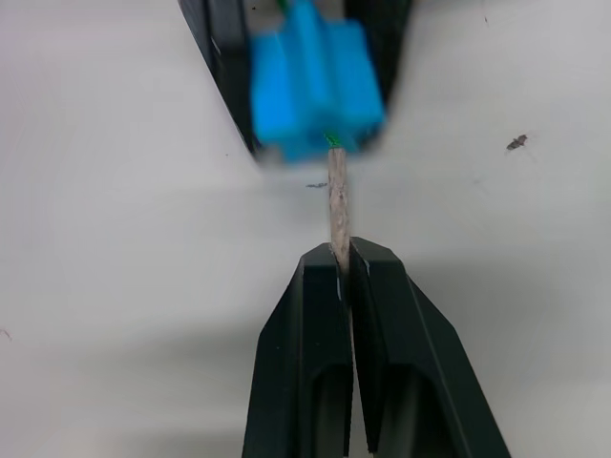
Looking at this photo, what's the depth of pixel x=359, y=80?
a: 6.0 cm
b: 16.7 cm
c: 10.0 cm
Answer: c
What's the depth of pixel x=363, y=172 in this frame?
a: 11.1 cm
b: 39.6 cm
c: 21.0 cm
Answer: a
Let me know whether pixel x=221, y=163 is farther from the camera than 24 cm.
a: Yes
b: No
Answer: b
How far off is pixel x=259, y=114 from pixel x=497, y=140?
a: 18.2 cm
b: 5.0 cm
c: 7.7 cm
d: 11.8 cm
Answer: c
